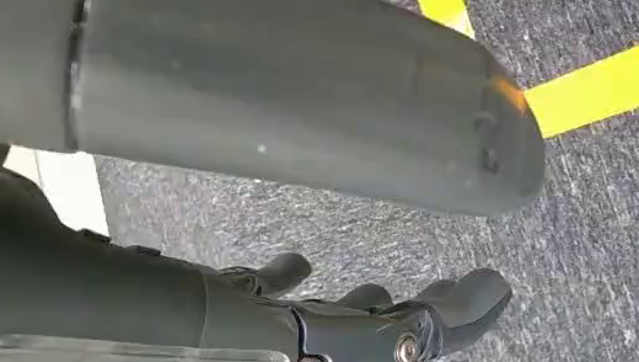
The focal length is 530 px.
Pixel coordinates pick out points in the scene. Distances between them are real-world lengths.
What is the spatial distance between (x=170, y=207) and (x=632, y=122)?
3.053ft

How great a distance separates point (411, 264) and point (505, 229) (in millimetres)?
158

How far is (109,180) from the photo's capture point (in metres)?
1.37

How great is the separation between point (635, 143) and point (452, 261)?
0.28 metres

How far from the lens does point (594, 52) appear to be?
1.794 ft

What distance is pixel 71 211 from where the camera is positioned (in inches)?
54.43

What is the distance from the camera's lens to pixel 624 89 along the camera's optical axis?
0.53 metres

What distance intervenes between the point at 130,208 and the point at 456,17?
94.4 centimetres

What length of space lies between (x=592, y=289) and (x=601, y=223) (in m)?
0.08

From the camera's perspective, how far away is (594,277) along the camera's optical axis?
1.883 feet

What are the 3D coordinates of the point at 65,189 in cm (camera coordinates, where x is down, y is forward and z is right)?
(1.8, 137.2, -62.3)

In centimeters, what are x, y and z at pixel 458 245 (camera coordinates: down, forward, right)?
(8.5, 69.5, 18.6)

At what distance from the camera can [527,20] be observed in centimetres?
59.4

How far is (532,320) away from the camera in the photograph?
2.070ft

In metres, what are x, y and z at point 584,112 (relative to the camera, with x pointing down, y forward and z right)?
(-0.076, 0.562, 0.294)

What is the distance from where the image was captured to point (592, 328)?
22.88 inches

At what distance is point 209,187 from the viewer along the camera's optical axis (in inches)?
42.34
